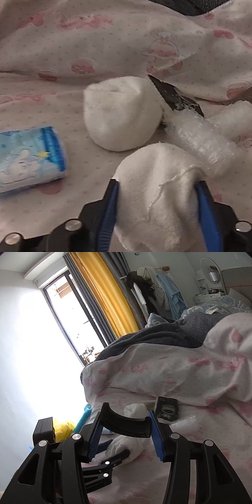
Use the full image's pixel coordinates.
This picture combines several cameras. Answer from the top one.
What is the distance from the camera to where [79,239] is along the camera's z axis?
0.075 m

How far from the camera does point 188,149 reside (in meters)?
0.171

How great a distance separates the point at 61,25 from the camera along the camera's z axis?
26.2cm

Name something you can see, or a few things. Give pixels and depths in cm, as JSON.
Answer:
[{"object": "soft white wad", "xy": [159, 197], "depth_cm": 10.4}]

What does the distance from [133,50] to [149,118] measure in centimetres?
12.3

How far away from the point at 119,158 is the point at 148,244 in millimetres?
89

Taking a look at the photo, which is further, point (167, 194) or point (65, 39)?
point (65, 39)

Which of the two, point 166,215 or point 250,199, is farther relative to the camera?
point 250,199

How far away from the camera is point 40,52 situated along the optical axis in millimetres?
256

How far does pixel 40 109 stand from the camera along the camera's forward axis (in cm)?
21.7

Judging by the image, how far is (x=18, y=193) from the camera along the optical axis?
142 millimetres

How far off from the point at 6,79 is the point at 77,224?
0.273 m

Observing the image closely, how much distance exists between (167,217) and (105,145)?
0.096 meters

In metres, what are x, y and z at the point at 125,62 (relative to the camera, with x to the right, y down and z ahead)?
(-0.002, -0.081, 0.264)

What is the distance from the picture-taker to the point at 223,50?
0.263 meters

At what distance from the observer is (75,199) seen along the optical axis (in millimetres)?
144

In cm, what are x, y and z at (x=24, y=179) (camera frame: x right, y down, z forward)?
(-7.4, 3.7, 13.6)

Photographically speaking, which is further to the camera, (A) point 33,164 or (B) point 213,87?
(B) point 213,87
